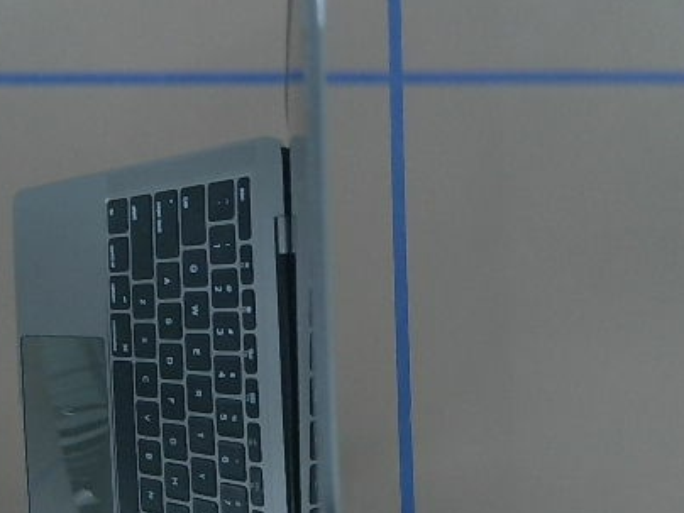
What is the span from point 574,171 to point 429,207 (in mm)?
107

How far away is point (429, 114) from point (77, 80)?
0.248 m

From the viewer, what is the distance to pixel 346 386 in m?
0.529

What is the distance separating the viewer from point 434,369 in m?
0.539

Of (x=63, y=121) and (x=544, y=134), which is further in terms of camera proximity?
(x=544, y=134)

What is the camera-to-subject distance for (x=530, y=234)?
0.563 meters

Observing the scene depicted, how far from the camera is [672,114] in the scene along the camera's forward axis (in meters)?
0.589

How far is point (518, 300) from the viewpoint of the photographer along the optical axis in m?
0.554

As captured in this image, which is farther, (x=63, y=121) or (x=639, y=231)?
(x=639, y=231)

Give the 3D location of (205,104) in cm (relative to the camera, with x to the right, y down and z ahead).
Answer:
(-9.6, -10.7, 55.2)

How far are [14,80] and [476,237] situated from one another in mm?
340

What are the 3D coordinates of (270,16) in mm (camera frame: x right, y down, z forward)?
(-52, -170, 567)

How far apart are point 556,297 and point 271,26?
0.903ft

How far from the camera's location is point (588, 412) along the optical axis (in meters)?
0.549

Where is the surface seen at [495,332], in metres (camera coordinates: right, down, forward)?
(0.105, 0.053, 0.549)

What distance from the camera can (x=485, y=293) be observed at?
552 mm

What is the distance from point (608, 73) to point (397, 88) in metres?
0.152

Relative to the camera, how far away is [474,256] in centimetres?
55.5

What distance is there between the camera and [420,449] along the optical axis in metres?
0.529

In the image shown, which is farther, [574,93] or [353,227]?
[574,93]

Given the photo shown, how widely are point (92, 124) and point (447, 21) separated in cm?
26.2
